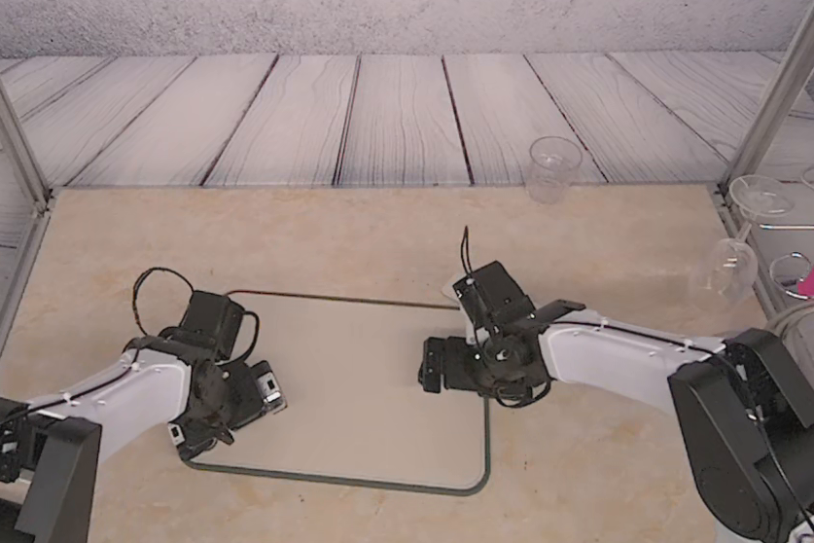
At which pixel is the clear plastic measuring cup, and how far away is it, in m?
(554, 159), 1.221 m
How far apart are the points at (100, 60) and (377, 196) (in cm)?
48.3
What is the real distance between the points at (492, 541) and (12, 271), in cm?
84.2
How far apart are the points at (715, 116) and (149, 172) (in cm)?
93.0
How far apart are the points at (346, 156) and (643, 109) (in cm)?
47.6
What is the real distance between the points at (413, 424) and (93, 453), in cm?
54.3
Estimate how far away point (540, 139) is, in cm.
119.5
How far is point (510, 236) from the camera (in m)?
1.182
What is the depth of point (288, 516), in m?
0.889
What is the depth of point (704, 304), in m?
0.930
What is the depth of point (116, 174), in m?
1.263
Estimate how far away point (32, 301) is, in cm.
110.4
